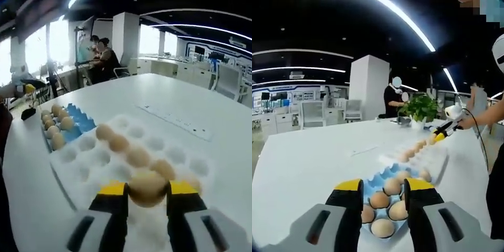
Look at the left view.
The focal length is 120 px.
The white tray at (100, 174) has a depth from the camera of 0.194 m.
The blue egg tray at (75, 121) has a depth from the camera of 0.335 m.
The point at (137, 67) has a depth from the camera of 3.362 m.
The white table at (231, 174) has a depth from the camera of 0.176 m.
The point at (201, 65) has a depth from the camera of 1.889 m.
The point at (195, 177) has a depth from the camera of 0.166 m.
